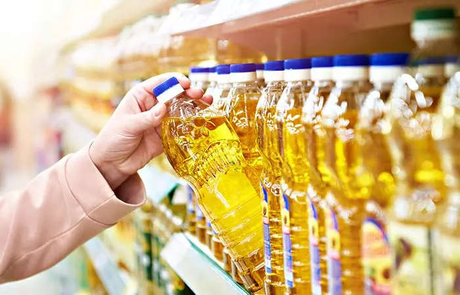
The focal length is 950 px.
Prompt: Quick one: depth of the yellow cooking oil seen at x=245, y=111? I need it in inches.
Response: 47.7

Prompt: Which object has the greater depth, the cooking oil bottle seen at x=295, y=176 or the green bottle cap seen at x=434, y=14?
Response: cooking oil bottle

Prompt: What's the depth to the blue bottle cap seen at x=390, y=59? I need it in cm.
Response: 83.8

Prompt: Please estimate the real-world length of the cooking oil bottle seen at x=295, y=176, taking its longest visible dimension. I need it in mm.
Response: 247

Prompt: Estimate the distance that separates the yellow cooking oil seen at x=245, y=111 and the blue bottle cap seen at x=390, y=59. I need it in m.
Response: 0.394

